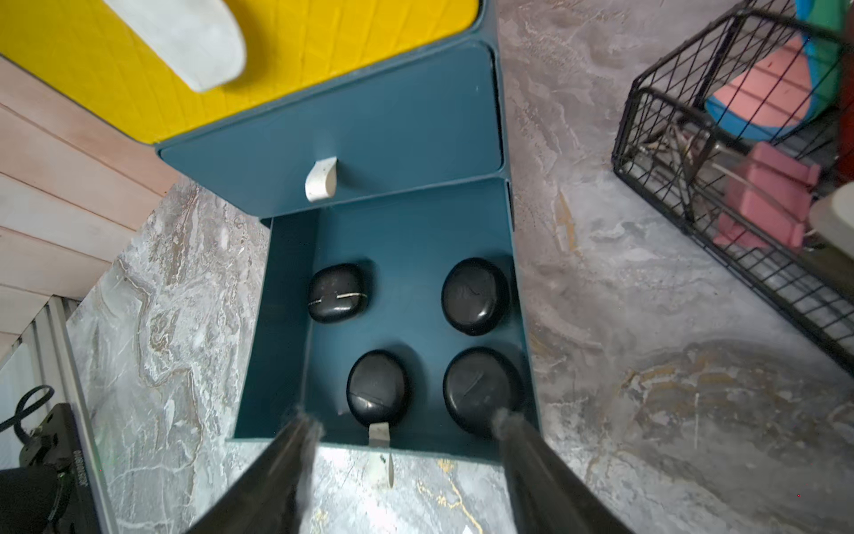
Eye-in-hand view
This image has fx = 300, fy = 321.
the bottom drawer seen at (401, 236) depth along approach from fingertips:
0.178 meters
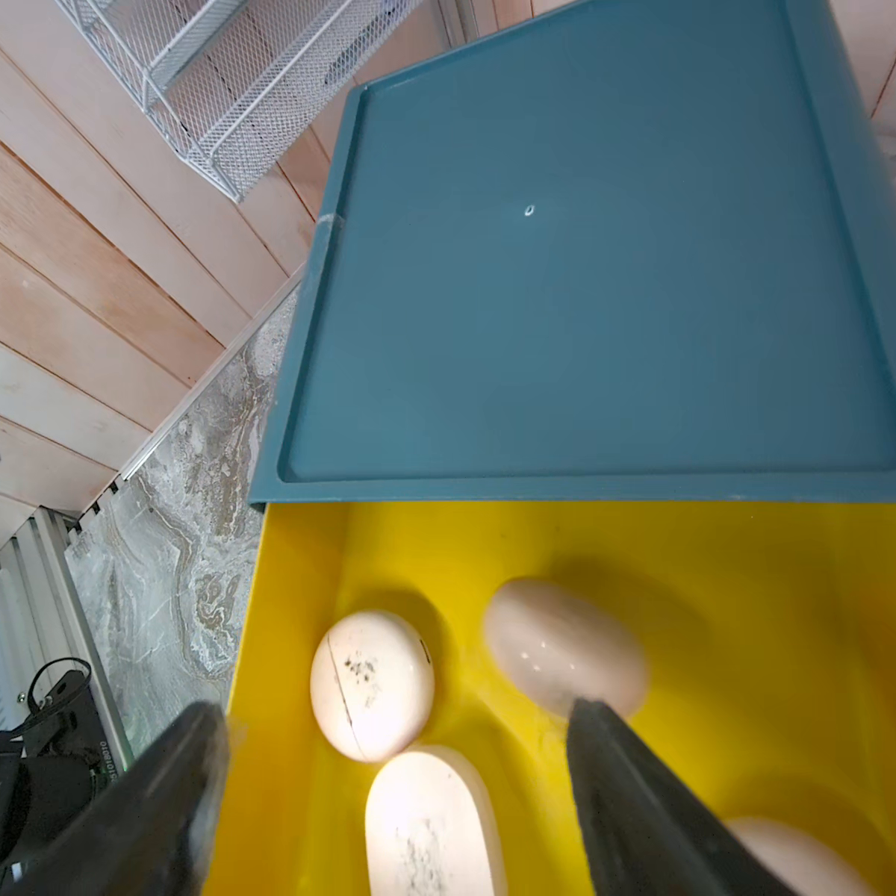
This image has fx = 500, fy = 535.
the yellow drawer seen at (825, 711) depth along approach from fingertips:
0.036 meters
